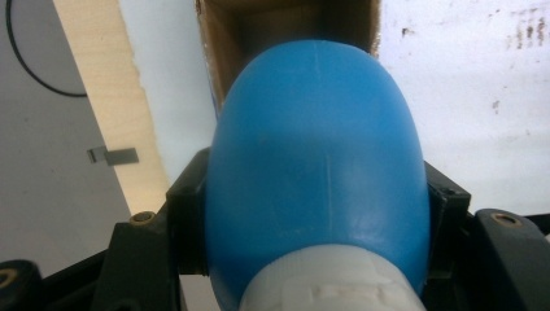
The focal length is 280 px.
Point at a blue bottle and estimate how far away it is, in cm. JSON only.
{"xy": [315, 182], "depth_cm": 6.6}
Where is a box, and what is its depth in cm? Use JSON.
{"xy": [245, 25], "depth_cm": 30.3}
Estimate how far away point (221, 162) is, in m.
0.076
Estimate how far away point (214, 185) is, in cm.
7.5
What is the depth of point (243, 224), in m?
0.067
